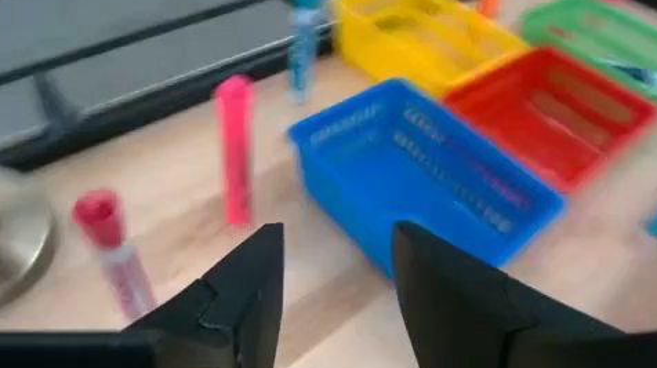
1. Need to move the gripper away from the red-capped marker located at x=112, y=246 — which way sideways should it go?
right
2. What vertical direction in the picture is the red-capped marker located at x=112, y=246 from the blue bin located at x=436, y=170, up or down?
down
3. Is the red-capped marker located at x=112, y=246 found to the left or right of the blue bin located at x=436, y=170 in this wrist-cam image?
left
